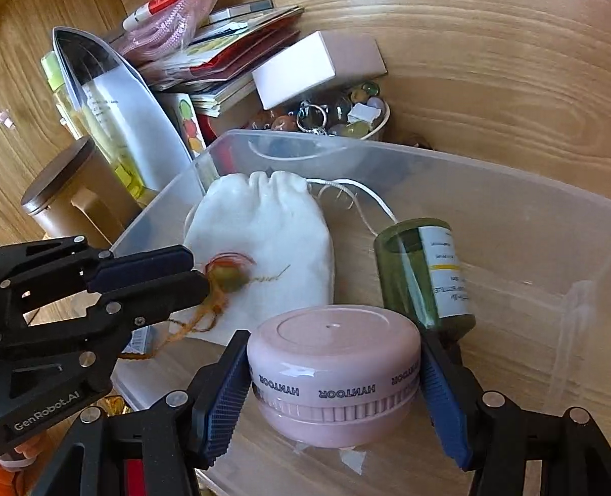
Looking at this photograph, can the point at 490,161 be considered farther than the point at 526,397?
Yes

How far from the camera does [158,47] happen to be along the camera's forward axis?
19.7cm

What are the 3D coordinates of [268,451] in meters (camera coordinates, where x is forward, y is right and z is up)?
(0.136, -0.021, -0.105)

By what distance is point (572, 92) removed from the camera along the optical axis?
0.133 meters

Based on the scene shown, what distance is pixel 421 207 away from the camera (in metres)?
0.158

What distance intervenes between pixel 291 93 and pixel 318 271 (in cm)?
12.7

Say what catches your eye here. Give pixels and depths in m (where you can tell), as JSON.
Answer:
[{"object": "bin", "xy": [606, 309]}, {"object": "pink jar", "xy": [333, 370], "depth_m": 0.080}]

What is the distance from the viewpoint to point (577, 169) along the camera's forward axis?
166 millimetres

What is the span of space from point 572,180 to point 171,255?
0.283 m

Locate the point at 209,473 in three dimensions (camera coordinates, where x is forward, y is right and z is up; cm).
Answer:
(13.4, -5.6, -12.3)

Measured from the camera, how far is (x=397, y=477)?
0.113 metres

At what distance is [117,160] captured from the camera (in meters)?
0.333

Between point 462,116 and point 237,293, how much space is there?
208 millimetres

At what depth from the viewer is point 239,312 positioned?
0.535 feet

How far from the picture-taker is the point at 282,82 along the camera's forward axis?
0.644 feet

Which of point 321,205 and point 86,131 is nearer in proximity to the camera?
point 321,205

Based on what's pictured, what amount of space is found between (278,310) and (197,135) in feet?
0.514

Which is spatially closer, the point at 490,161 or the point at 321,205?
the point at 321,205
